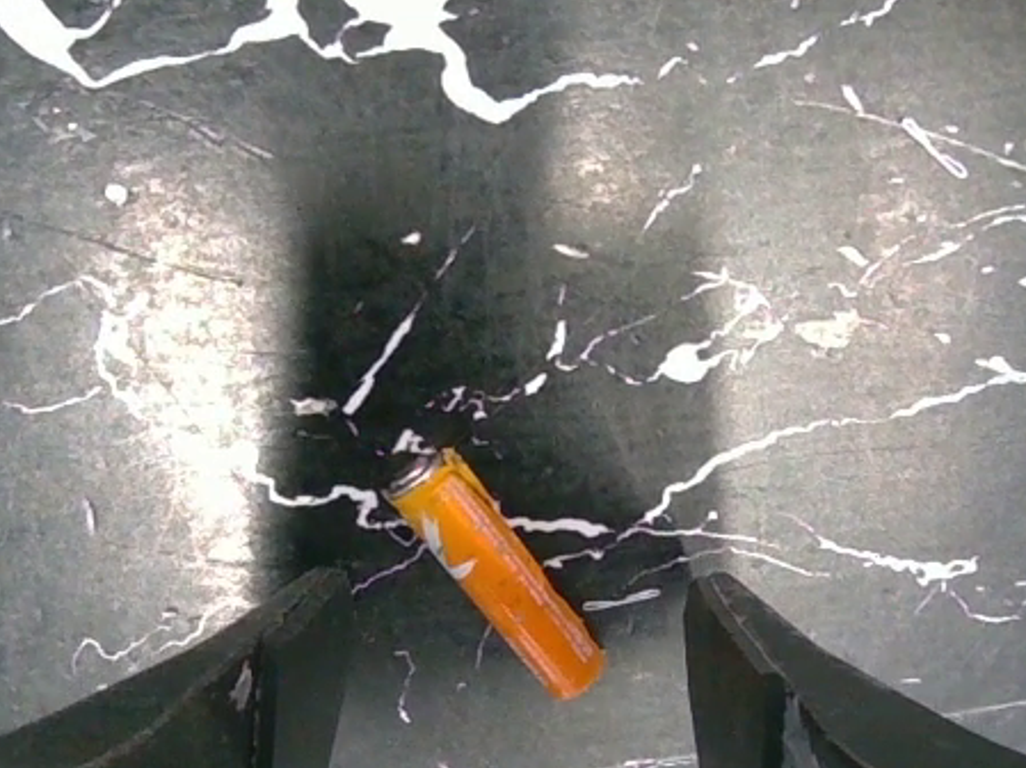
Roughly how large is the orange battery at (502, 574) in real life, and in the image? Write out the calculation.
True span ≈ 4.3 cm
Endpoints: (413, 464), (591, 684)
Span in pixels = √((591 − 413)² + (684 − 464)²) = 283 px
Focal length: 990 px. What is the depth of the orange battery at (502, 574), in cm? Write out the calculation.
Depth = focal length × true span ÷ span in pixels = 990 × 4.3 ÷ 283 = 15.0 cm
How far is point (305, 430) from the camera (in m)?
0.144
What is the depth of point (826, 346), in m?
0.147
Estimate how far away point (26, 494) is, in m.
0.143
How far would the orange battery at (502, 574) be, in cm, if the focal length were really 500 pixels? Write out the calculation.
Depth = focal length × true span ÷ span in pixels = 500 × 4.3 ÷ 283 = 7.6 cm
